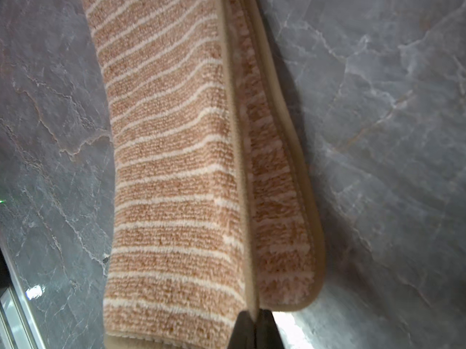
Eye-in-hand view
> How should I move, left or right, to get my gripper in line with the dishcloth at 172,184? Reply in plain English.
With the gripper as reference, the dishcloth at 172,184 sits to the left.
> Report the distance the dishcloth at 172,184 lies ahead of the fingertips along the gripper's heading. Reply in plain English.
Depth-wise, along the approach, the dishcloth at 172,184 lies in front of the fingers by 0.077 metres.
